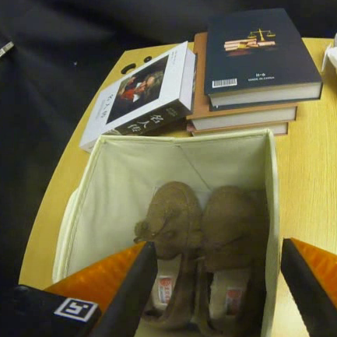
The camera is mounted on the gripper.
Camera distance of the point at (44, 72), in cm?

79.5 cm

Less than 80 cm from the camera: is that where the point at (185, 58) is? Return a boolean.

true

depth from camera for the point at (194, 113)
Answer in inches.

14.7 in

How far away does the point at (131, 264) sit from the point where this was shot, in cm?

12.8 cm

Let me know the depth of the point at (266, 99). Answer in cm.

32.3 cm

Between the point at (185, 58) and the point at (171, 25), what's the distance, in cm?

33.9 cm

